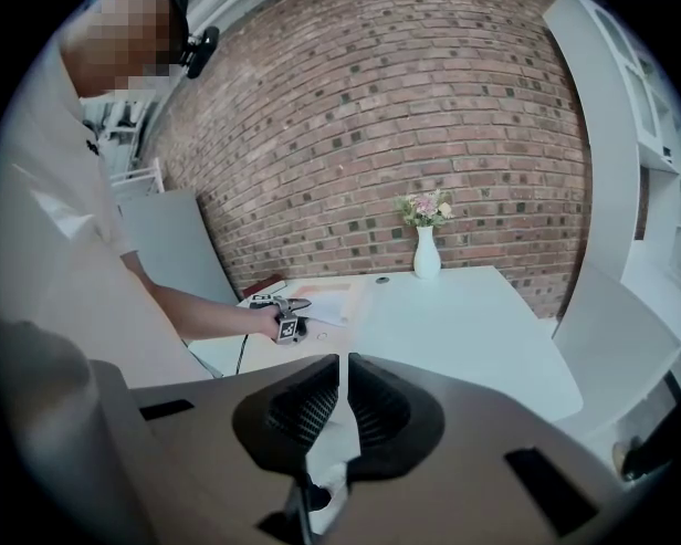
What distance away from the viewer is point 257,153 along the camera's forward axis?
734 millimetres

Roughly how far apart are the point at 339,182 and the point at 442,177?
436mm

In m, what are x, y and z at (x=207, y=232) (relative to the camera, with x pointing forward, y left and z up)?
(1.033, 0.993, 0.293)

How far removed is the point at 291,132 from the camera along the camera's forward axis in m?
0.64

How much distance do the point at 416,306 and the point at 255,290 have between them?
0.81 meters

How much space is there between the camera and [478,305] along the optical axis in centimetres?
45.0

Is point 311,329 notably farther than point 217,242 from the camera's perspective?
No

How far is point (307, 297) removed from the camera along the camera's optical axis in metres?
0.73

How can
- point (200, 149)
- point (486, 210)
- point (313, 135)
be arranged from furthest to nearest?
point (200, 149)
point (313, 135)
point (486, 210)

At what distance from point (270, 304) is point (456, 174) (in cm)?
82.0

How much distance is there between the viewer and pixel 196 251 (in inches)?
37.39

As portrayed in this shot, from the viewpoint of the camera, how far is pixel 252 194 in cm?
85.5

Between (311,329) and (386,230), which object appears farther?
(386,230)

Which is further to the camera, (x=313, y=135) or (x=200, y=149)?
(x=200, y=149)

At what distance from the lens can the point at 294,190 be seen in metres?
0.77

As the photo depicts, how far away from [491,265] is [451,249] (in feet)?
0.68

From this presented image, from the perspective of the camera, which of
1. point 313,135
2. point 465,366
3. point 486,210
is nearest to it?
point 465,366

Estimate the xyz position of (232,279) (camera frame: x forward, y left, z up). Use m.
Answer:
(1.269, 0.909, -0.059)

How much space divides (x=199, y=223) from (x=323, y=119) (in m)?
1.07

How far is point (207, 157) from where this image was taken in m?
0.83

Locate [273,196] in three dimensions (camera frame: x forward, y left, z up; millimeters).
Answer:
(822, 363, 413)

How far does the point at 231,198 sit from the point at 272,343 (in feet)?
3.10

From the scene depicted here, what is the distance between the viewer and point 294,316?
1.420 ft
